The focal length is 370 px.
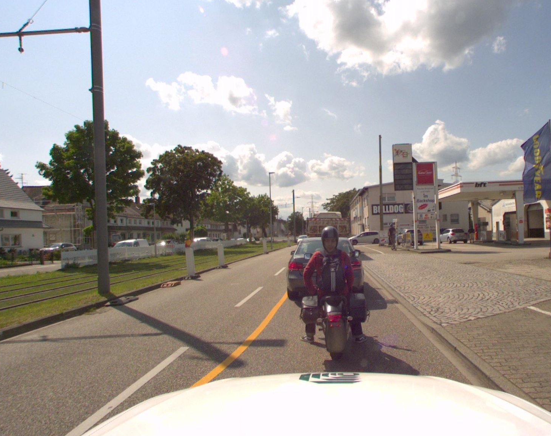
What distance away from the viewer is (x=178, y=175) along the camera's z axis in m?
43.8

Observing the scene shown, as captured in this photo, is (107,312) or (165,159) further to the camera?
(165,159)

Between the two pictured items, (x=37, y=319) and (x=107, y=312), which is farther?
(x=107, y=312)

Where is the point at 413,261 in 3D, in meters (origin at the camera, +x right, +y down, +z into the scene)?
(6.63, 2.02, 16.67)

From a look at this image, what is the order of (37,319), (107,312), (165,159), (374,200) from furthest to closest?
(374,200), (165,159), (107,312), (37,319)

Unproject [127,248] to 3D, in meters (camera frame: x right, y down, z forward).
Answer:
(-10.79, 2.28, 29.22)

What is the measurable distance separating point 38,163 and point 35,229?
2416 cm

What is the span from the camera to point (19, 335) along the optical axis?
7.27m

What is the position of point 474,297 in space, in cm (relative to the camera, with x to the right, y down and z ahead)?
(432, 169, 739)

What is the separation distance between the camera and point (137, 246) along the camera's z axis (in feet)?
101

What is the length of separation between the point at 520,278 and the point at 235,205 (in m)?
52.4

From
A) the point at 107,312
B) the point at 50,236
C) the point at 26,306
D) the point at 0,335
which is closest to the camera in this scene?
the point at 0,335

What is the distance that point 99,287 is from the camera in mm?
13536

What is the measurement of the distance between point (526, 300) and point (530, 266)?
6.98m

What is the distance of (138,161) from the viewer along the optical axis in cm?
2900

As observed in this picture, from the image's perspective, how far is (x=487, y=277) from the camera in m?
9.81

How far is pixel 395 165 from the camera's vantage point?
24793mm

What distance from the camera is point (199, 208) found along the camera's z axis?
48803 millimetres

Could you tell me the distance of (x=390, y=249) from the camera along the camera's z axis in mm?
28413

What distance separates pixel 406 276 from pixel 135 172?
21.7 m

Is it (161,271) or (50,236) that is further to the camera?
(50,236)

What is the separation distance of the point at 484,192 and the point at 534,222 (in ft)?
52.7

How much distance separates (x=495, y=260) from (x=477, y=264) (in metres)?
1.91
